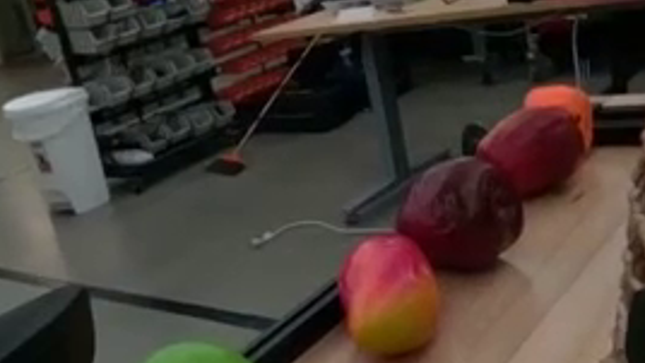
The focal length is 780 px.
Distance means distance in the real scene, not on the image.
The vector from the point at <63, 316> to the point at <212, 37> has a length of 4.56 m.
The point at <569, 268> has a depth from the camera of 0.55 m.
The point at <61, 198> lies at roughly 3.81 m from the camera.
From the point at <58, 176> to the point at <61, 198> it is 0.13 m.
